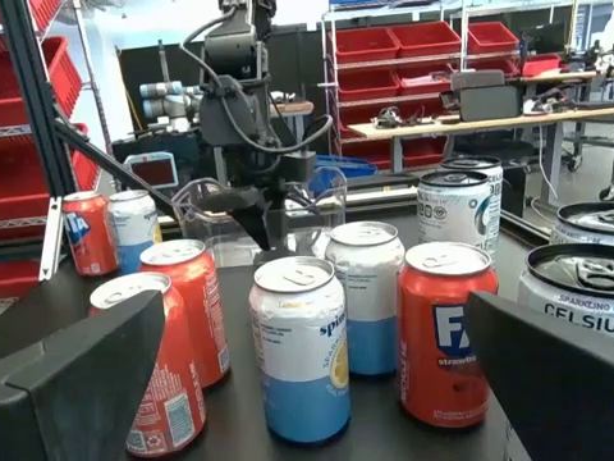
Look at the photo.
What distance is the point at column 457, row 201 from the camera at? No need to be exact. 1ft
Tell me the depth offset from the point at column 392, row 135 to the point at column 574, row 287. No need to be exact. -9ft
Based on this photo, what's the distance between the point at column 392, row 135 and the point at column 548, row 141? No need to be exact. 4ft
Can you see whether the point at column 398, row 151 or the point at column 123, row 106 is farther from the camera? The point at column 123, row 106
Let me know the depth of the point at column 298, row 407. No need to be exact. 1ft
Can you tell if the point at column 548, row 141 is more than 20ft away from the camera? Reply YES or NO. NO
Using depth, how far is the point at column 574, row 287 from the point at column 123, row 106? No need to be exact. 15ft
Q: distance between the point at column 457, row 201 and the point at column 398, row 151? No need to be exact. 9ft
